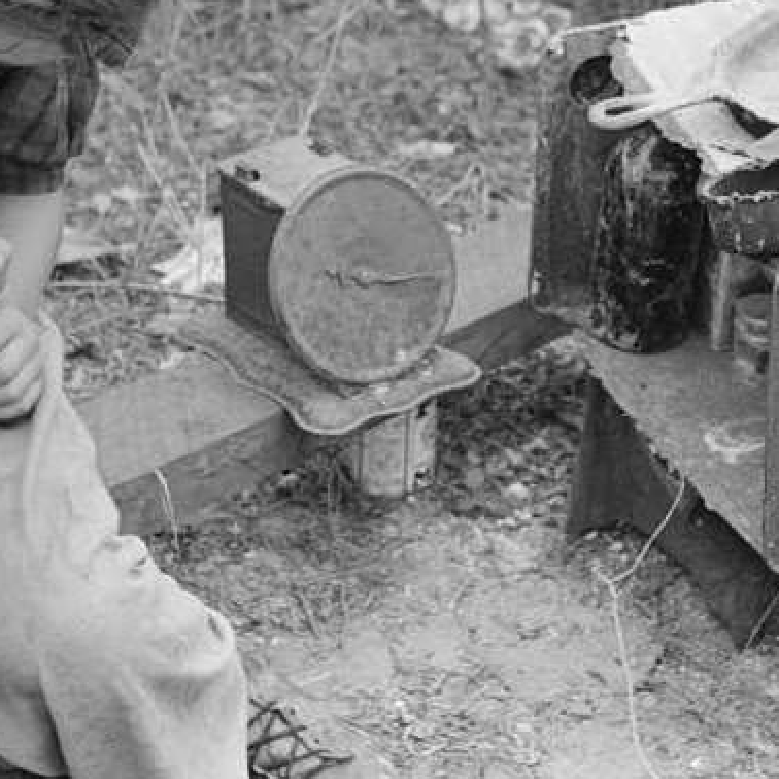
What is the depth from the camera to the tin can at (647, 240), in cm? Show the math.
Opposite edges: (652, 126), (639, 352)
True span across the line of sight ≈ 30.8 cm
Span in pixels = √((652 - 639)² + (352 - 126)²) = 226 px
Focal length ≈ 2180 px
Depth = focal length × true span / span in pixels = 2180 × 30.8 / 226 = 297.1 cm
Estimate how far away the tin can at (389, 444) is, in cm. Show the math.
Opposite edges: (339, 455), (436, 455)
True span across the line of sight ≈ 14.0 cm
Span in pixels = 436 - 339 = 97 px
Depth = focal length × true span / span in pixels = 2180 × 14.0 / 97 = 314.6 cm
